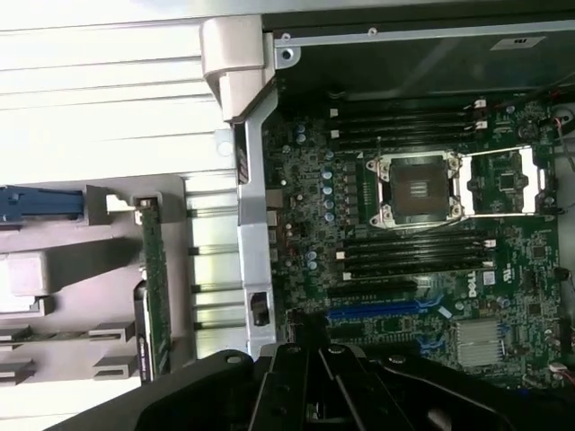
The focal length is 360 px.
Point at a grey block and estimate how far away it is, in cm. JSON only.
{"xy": [110, 367], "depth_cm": 34.6}
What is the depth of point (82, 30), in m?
0.364
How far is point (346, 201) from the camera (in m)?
0.350
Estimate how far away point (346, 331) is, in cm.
35.7
